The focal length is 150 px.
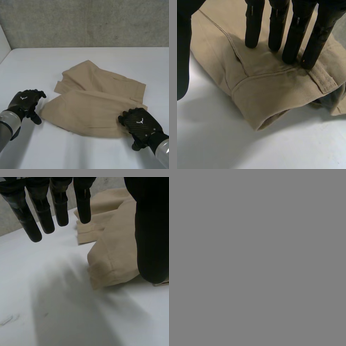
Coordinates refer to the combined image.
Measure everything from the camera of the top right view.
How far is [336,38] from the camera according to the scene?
0.711m

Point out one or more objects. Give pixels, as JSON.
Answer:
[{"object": "shorts", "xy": [264, 88]}]

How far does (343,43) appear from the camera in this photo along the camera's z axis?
0.697m

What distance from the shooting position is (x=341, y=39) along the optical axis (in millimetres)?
700

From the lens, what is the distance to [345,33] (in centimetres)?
68.5
